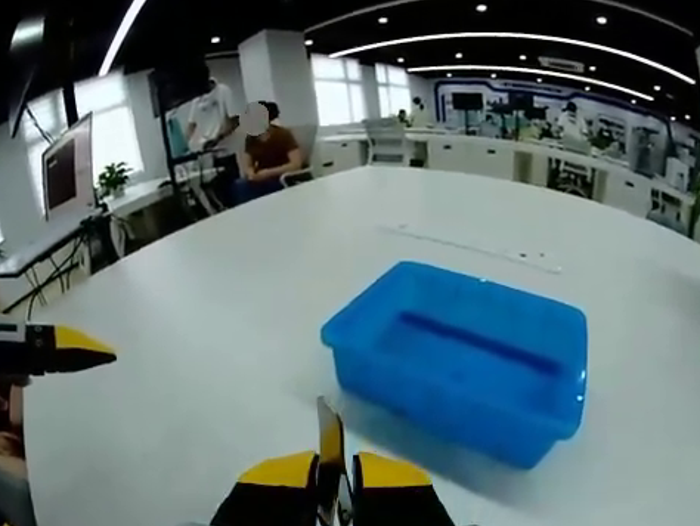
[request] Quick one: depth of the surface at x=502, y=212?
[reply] 0.569m
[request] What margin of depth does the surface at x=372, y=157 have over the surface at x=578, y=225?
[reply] 2.372m
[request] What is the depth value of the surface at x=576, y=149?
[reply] 2.939m
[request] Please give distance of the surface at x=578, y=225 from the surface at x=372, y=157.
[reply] 2.557m
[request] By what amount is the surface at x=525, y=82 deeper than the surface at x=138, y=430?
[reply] 4.030m
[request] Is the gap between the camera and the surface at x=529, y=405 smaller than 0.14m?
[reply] no
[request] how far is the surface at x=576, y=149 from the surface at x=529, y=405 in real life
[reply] 4.154m
